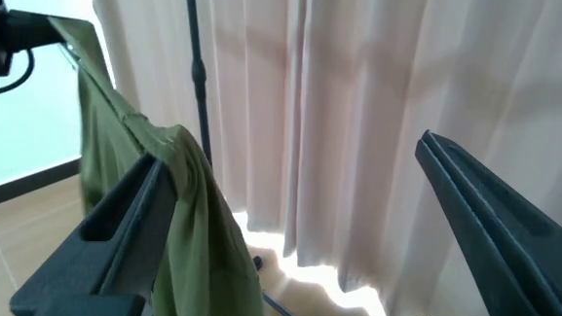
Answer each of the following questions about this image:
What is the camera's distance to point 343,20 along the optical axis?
71.9 cm

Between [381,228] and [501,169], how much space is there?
1.219 ft

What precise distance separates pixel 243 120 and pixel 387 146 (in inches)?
20.01

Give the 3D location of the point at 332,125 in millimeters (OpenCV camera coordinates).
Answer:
(139, -87, 860)

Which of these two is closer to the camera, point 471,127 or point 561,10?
point 561,10

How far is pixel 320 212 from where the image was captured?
1030 mm

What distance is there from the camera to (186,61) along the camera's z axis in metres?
1.080

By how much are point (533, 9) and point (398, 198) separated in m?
0.500

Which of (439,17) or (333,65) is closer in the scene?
(439,17)

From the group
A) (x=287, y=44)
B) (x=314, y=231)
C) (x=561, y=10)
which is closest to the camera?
(x=561, y=10)

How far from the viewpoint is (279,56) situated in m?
0.855

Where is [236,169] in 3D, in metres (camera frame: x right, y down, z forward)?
(-0.174, 0.045, 1.225)

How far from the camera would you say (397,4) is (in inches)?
24.51

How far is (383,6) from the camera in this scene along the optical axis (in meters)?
0.646

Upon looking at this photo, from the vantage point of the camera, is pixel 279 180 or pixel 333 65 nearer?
pixel 333 65

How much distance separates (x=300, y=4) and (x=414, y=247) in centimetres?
71.4

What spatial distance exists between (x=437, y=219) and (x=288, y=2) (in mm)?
663

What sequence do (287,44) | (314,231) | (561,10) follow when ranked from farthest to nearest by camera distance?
1. (314,231)
2. (287,44)
3. (561,10)

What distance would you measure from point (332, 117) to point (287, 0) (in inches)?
12.37

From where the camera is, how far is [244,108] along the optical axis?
1.070 meters

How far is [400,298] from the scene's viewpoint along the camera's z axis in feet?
3.225

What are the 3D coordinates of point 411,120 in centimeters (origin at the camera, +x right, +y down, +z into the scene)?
(30.3, -8.8, 73.5)

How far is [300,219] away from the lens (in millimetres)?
1087
